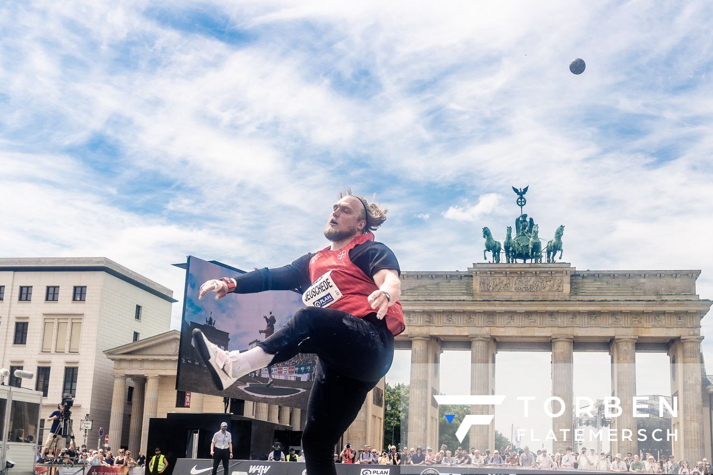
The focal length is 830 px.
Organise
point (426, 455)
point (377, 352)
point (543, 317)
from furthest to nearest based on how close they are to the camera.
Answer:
point (543, 317) → point (426, 455) → point (377, 352)

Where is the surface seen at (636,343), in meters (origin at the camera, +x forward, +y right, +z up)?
(64.10, 22.09, -8.32)

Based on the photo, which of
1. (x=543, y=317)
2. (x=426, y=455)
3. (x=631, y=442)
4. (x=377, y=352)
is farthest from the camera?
(x=543, y=317)

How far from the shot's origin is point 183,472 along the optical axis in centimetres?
3185

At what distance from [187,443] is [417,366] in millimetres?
28789

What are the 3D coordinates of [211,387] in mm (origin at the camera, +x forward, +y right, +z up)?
(33983, -5920, -6137)

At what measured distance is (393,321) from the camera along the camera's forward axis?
635 cm

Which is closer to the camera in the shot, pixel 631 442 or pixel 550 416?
pixel 550 416

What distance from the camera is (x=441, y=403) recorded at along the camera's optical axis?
44347mm

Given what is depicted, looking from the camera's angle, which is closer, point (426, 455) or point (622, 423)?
point (426, 455)

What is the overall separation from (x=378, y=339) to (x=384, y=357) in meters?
0.19

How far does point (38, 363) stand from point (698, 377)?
51.1 metres

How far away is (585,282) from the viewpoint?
6429 cm

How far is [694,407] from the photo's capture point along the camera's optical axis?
2325 inches

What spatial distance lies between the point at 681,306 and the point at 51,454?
45.6m

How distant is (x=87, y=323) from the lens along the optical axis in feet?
218

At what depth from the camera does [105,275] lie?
66.9 m

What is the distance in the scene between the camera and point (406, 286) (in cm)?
6608

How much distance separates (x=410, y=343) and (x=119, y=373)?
76.1 ft

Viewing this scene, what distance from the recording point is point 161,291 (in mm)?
76204

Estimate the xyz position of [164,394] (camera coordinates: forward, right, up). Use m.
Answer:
(66.88, -15.30, -12.57)

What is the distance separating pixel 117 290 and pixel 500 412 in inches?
1517

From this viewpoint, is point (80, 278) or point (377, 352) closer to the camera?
point (377, 352)
